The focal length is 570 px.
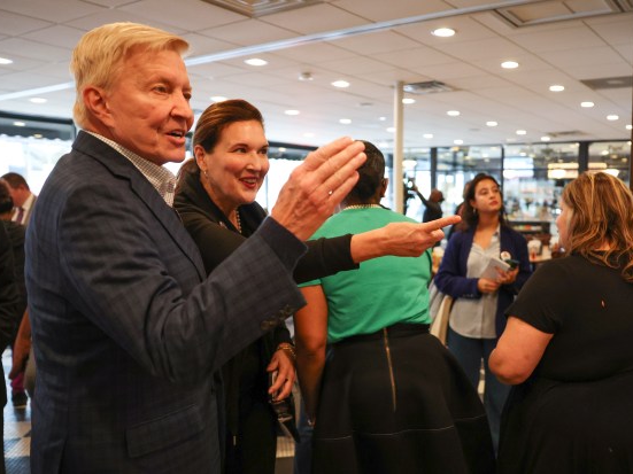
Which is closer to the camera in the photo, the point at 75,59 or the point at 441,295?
the point at 75,59

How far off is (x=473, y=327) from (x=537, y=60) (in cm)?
425

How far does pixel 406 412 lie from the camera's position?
5.35ft

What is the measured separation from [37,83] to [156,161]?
7.55 m

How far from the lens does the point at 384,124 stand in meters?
11.3

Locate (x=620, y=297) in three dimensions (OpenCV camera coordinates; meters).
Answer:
(0.85, 0.17, 1.58)

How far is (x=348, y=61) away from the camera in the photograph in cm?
625

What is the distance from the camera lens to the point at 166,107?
0.98m

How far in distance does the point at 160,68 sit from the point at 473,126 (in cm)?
1138

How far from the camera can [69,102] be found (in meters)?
9.04

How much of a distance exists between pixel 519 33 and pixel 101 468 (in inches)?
205

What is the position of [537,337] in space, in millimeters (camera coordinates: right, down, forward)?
(629, 288, 1624)

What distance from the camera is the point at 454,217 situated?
119 centimetres

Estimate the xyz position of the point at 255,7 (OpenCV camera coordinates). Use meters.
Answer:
(-0.48, -1.81, 4.52)

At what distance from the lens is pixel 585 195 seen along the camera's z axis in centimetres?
174

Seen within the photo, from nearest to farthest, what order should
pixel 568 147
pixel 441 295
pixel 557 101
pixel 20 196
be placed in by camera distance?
1. pixel 441 295
2. pixel 20 196
3. pixel 557 101
4. pixel 568 147

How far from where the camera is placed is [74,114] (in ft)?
3.42

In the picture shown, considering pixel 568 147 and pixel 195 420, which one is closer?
pixel 195 420

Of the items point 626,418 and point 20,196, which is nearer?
point 626,418

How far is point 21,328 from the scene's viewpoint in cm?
339

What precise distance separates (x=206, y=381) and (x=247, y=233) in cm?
69

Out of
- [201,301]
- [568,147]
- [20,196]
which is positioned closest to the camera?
[201,301]

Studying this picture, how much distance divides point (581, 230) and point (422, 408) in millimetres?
711
